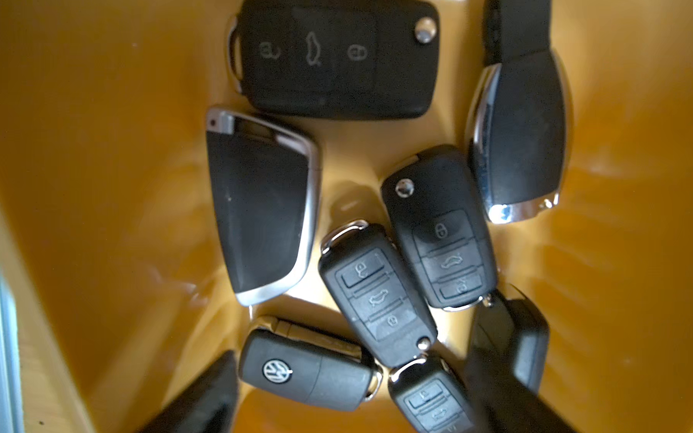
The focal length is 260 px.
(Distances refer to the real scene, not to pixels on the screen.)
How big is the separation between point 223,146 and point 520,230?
13.2 cm

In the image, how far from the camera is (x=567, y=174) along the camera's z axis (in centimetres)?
10.5

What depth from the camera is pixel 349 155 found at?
0.347ft

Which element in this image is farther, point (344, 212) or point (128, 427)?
point (344, 212)

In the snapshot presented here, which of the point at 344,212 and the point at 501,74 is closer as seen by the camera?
the point at 501,74

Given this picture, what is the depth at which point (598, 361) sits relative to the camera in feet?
0.316

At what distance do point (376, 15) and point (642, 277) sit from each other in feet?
0.385

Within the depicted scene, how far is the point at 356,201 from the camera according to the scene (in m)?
0.112

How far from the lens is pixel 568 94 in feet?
0.301

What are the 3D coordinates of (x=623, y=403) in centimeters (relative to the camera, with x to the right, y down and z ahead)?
(9.5, 6.1, 8.8)

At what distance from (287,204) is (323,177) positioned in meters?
0.020

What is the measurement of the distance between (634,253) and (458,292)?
58mm

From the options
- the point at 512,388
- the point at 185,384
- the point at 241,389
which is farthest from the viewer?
the point at 241,389

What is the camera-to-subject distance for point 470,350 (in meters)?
0.137

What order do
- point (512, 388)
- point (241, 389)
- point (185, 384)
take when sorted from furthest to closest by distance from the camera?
point (241, 389), point (185, 384), point (512, 388)

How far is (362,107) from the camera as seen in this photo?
0.088 metres

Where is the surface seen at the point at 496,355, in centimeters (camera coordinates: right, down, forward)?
(6.7, 5.8, 11.4)

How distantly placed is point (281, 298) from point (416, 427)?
9.4 cm

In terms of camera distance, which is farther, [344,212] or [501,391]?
[344,212]

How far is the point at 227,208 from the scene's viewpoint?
9.7 cm

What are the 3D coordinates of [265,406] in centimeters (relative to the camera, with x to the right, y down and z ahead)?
(-4.6, 10.1, 14.8)

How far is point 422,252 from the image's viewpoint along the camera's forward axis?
0.343 feet

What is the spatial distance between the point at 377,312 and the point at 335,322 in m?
0.030
